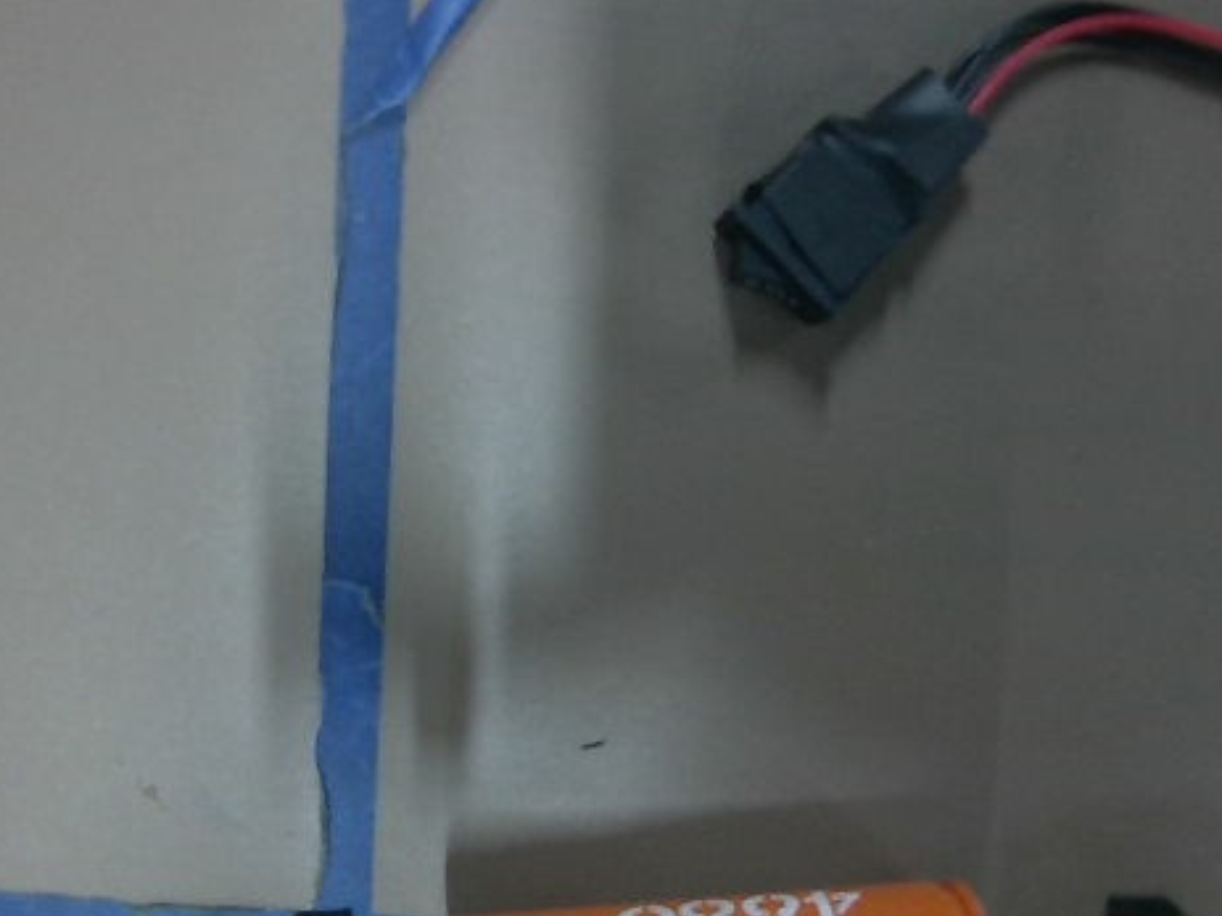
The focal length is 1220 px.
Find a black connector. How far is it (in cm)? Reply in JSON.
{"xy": [808, 230], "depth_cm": 16.8}
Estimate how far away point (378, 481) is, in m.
0.189
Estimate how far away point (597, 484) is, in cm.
18.8
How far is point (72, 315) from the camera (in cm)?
18.6
